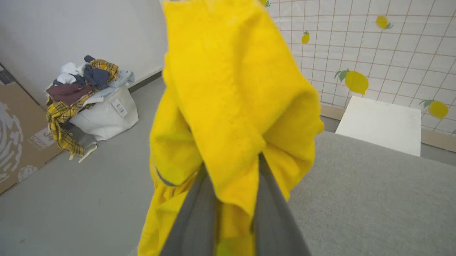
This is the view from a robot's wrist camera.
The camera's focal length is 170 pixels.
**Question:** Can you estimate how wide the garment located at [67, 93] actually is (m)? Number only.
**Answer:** 0.097

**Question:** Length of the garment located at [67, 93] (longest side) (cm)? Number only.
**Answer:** 17.6

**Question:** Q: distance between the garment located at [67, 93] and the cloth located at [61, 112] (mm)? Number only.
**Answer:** 97

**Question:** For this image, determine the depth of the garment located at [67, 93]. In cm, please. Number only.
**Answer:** 80.7

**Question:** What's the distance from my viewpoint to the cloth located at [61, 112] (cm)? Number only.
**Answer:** 81.1

